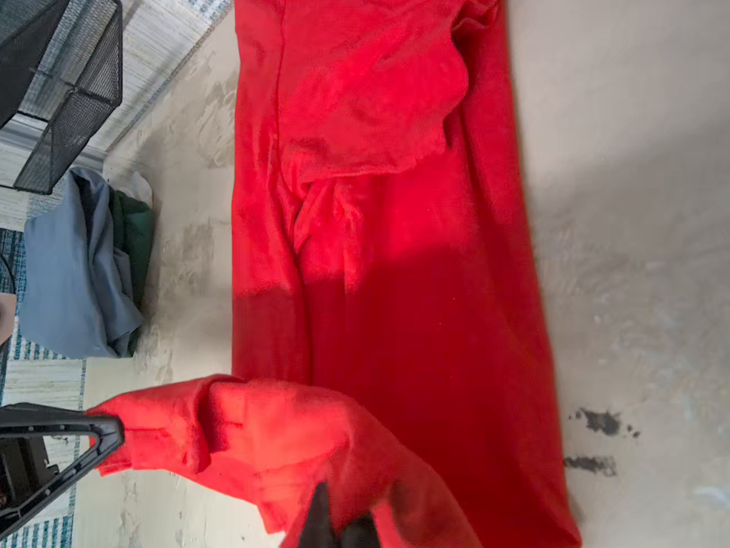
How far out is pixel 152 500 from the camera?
1.310 ft

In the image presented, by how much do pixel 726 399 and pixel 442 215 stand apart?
13.3cm

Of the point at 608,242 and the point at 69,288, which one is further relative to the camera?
the point at 69,288

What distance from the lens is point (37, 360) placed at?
616 millimetres

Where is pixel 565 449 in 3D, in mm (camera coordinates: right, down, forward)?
(87, 72, 170)

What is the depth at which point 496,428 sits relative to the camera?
0.180 m

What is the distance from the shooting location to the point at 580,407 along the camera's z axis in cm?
16.9

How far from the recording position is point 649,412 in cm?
15.5

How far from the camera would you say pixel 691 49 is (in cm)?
16.5

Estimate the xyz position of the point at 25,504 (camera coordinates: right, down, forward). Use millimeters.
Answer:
(-197, 125, 198)

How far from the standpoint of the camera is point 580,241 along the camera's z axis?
179mm

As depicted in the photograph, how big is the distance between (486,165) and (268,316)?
18.5 cm

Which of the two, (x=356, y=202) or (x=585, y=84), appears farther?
(x=356, y=202)

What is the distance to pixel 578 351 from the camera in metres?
0.173

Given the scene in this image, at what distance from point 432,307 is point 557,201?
0.076m

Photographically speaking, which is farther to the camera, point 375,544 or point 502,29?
point 502,29

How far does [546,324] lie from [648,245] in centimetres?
4.9
